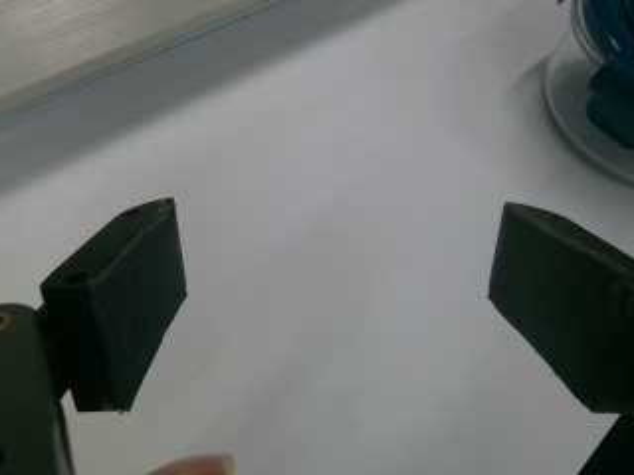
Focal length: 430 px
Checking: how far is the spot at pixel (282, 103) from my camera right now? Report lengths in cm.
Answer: 25.6 centimetres
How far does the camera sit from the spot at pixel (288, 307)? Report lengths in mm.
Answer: 197 millimetres
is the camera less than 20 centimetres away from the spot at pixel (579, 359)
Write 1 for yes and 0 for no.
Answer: 1
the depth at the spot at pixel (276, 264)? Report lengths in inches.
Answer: 8.1 inches
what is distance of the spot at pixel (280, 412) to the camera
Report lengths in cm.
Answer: 17.6 centimetres
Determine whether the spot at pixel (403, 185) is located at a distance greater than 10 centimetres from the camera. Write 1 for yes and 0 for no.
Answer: 1
